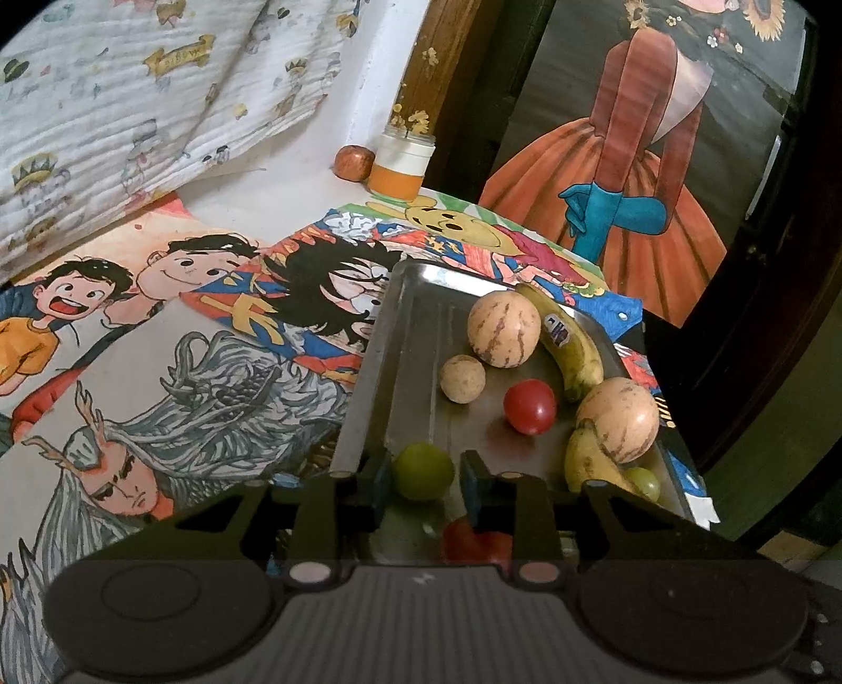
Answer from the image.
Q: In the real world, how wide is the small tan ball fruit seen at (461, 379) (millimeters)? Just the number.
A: 27
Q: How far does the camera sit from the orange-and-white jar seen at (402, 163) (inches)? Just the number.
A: 20.0
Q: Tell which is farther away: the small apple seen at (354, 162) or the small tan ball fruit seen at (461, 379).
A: small apple
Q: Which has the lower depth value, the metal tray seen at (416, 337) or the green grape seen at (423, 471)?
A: green grape
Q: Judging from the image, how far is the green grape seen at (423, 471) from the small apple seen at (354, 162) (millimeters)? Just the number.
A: 546
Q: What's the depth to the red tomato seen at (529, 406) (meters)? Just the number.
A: 0.215
